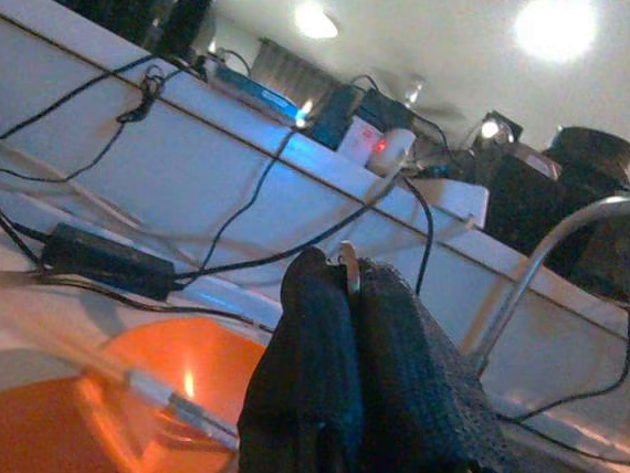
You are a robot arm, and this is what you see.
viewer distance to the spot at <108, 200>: 50.8 centimeters.
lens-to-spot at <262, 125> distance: 51.0 centimeters.
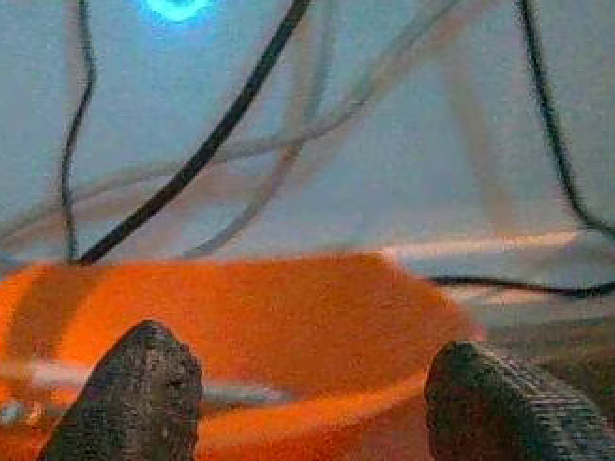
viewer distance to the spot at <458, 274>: 47.3 centimeters.
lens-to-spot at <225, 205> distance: 44.1 centimeters.
